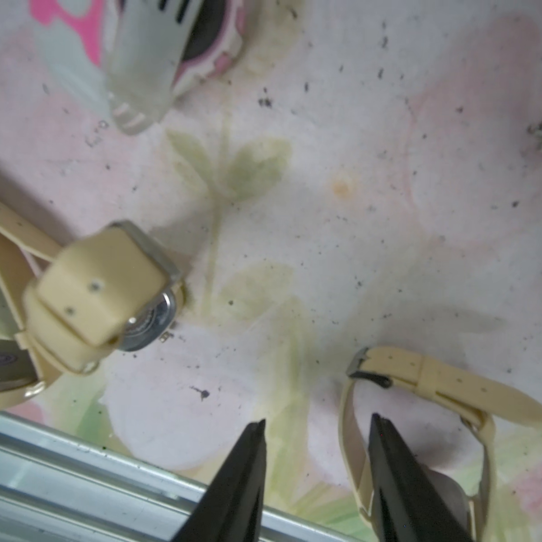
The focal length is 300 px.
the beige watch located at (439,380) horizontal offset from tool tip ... Right: 37 mm
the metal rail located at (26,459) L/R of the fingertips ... Left
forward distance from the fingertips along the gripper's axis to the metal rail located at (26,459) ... 22 mm
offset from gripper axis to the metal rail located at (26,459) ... Left: 130 mm / down: 45 mm
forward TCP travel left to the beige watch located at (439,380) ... 6 mm
